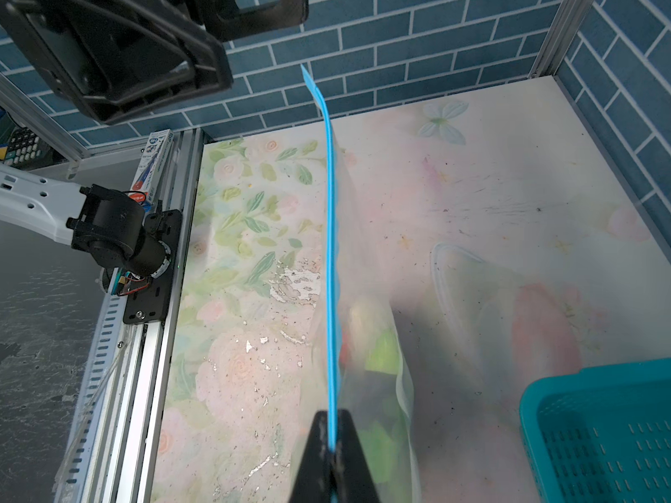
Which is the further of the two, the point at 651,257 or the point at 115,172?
the point at 115,172

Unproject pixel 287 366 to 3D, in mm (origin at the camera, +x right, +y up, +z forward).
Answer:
(-67, -152, 389)

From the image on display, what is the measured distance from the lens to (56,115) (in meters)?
0.583

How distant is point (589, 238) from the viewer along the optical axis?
415 mm

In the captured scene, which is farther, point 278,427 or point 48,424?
point 48,424

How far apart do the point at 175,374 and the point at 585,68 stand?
83.3cm

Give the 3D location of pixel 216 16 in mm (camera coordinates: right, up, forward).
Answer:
(-62, 113, 150)

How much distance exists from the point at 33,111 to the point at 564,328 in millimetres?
984

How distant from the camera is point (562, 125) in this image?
0.507 meters

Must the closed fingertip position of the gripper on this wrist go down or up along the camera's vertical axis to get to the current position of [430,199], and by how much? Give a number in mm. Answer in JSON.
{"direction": "up", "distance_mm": 133}

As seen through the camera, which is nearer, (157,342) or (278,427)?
(278,427)

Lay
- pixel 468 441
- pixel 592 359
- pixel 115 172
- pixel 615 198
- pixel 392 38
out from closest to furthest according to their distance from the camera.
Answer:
pixel 468 441, pixel 592 359, pixel 615 198, pixel 392 38, pixel 115 172

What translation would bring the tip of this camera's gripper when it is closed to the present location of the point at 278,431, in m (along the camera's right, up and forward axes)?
(-0.071, -0.163, 0.263)

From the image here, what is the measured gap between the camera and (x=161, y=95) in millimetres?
120

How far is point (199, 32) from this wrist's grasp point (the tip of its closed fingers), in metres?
0.139

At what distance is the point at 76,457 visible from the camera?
0.371 metres

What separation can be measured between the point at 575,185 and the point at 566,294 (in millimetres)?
176

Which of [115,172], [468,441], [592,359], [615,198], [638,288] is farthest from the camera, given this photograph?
[115,172]

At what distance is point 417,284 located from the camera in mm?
417

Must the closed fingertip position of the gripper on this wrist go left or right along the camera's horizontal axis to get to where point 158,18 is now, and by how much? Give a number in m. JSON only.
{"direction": "left", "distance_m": 0.058}

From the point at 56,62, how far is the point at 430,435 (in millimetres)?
414

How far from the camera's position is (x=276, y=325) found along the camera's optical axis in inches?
16.41

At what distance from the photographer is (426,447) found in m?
0.329

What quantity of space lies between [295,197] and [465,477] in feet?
1.452

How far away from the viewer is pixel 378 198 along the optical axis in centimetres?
49.1

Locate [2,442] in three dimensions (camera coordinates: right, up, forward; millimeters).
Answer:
(-488, -262, 392)

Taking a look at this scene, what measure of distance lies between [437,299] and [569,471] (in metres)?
0.216
